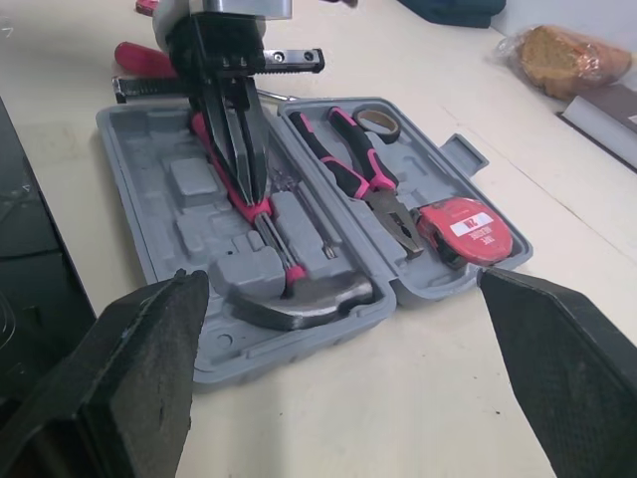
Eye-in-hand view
line length pixel (149, 151) to pixel (68, 129) (millimeters) = 59
line length the tool case at (164, 214) to pixel (237, 346) (millimeters) = 89
line length pixel (318, 195) to pixel (312, 316) (millimeters) = 88
